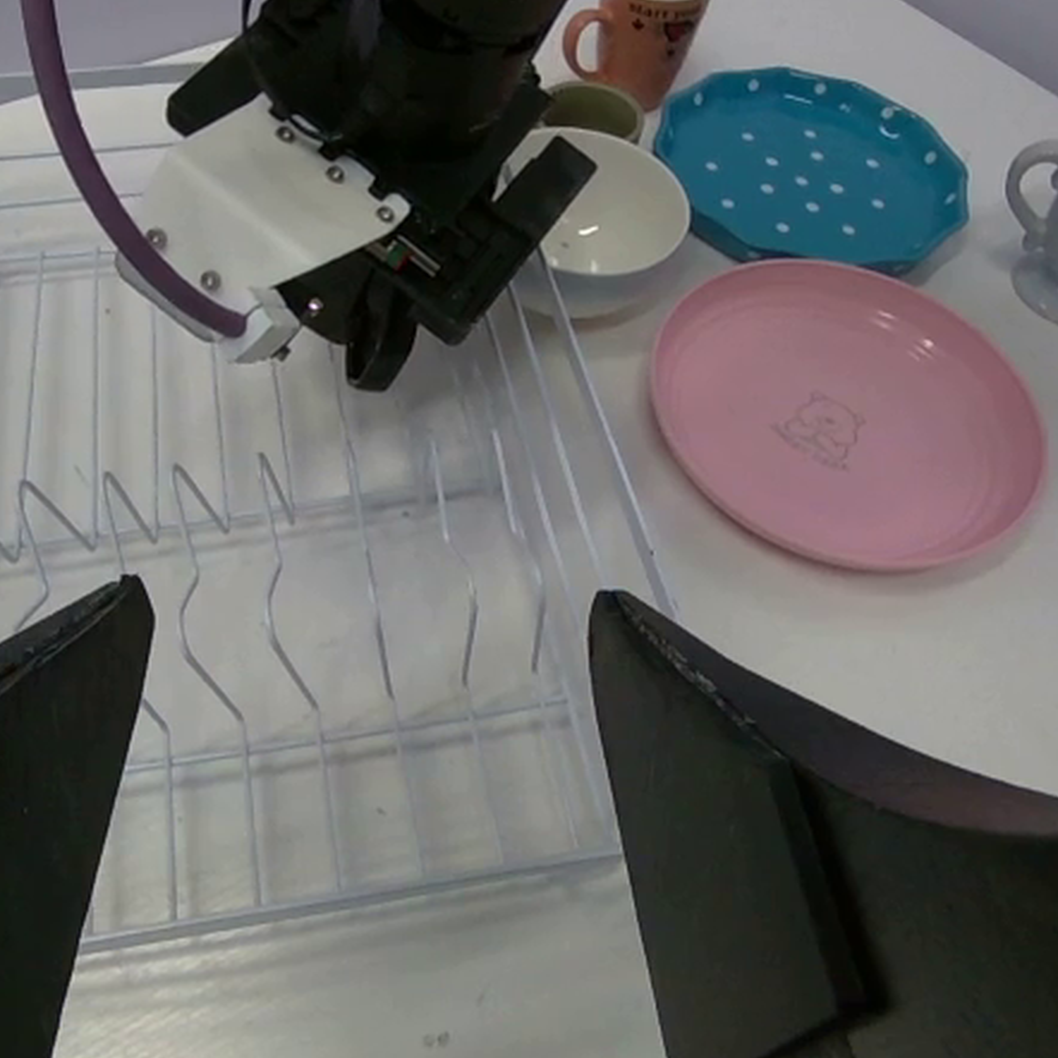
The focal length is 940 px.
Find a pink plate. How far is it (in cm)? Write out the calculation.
Location: (834, 408)
Edge pixels: (664, 325), (1030, 508)
Apparent size = sqrt((1030 - 664)^2 + (508 - 325)^2) = 409 px
Real size: about 19.8 cm
Depth = focal length * real size / apparent size = 940 * 19.8 / 409 = 45.5 cm
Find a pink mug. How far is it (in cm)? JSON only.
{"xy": [654, 1], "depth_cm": 56.5}
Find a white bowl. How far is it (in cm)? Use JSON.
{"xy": [623, 226], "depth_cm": 53.5}
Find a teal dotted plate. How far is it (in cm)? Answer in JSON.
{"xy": [798, 166], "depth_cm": 60.5}
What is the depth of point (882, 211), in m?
0.584
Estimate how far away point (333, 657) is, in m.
0.415
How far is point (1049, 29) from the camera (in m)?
0.705
